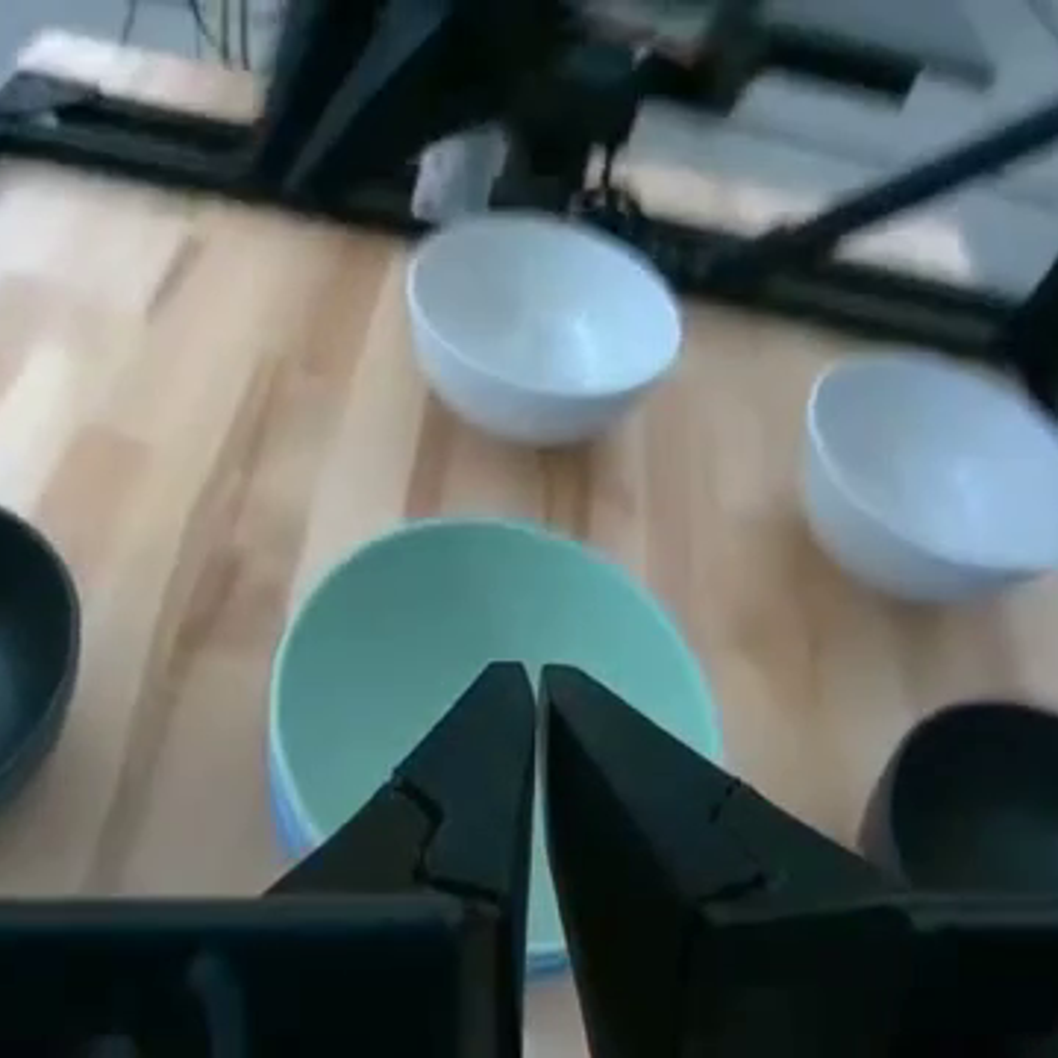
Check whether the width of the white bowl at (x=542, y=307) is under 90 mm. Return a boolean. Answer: false
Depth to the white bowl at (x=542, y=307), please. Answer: 570 mm
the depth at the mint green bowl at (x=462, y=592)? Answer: 335 mm
